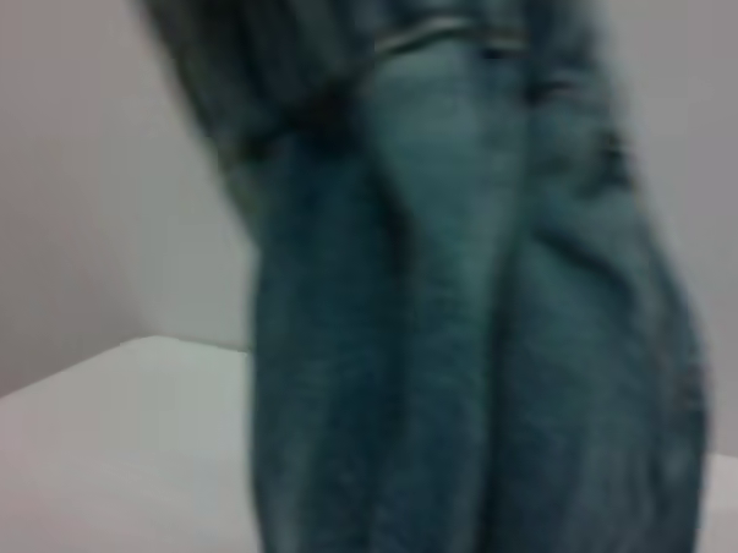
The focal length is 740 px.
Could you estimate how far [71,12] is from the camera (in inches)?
21.28

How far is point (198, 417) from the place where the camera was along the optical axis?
0.55 meters

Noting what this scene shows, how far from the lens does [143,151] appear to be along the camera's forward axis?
0.57 meters

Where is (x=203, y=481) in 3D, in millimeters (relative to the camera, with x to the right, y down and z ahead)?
(-101, 126, 460)

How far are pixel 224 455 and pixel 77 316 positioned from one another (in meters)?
0.34

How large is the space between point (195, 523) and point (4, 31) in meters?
0.42

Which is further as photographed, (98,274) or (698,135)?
(98,274)

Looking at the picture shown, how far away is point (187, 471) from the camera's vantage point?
0.48 meters

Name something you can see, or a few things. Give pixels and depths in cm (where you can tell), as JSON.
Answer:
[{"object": "shorts", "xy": [473, 324]}, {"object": "table", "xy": [94, 471], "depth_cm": 49.8}]

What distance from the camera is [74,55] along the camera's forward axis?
0.56 m

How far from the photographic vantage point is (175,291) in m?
0.63

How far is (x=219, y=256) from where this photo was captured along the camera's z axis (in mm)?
577

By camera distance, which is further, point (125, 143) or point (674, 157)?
point (125, 143)

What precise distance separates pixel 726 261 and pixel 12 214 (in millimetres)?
631

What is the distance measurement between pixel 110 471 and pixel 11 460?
0.10 m

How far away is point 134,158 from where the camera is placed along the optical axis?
0.58 meters

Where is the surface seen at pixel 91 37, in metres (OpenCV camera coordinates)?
(-0.199, -0.172, 0.540)

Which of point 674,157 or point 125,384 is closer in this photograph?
point 674,157
